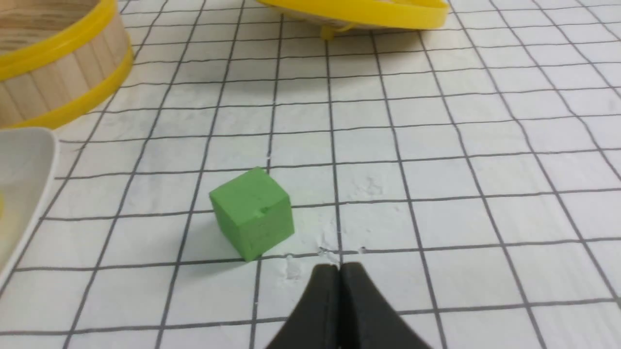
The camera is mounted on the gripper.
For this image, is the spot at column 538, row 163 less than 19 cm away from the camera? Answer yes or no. No.
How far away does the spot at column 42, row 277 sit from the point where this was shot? 26.4 cm.
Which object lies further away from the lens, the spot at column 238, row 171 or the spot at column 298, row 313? The spot at column 238, row 171.
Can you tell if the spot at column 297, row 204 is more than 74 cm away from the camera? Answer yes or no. No.
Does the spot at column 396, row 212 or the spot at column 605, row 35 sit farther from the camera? The spot at column 605, row 35.
